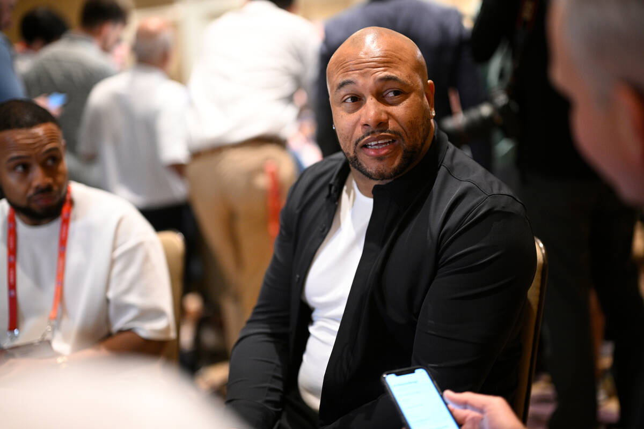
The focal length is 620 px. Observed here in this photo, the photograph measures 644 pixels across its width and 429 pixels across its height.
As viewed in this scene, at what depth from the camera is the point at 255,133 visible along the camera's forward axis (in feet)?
9.60

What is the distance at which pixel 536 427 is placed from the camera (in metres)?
2.67

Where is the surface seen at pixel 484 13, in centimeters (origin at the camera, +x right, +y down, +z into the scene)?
(61, -75, 233)

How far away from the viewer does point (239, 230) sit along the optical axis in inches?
119

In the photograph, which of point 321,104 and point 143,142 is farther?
point 143,142

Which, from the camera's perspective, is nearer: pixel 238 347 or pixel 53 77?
pixel 238 347

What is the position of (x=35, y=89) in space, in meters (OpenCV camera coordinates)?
(-1.53, -0.67, 3.31)

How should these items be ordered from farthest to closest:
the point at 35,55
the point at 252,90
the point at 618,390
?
the point at 35,55, the point at 252,90, the point at 618,390

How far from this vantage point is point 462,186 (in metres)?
1.47

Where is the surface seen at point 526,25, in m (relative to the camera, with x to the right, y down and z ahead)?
(0.73, -0.68, 2.21)

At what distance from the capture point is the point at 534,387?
3.03 metres

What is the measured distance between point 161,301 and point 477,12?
5.36ft

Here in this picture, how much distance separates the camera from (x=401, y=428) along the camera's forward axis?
143cm

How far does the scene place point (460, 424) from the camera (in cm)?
121

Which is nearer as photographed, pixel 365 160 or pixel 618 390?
pixel 365 160

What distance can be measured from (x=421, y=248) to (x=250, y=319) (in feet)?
2.00

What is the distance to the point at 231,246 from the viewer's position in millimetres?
3090

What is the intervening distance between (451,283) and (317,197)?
51 cm

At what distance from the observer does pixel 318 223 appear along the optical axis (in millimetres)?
1706

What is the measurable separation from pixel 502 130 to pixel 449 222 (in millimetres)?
1088

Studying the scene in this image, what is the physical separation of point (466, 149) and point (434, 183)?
147 cm

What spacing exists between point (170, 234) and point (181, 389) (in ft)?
4.62

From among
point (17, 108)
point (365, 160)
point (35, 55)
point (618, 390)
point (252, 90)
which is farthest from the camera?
point (35, 55)
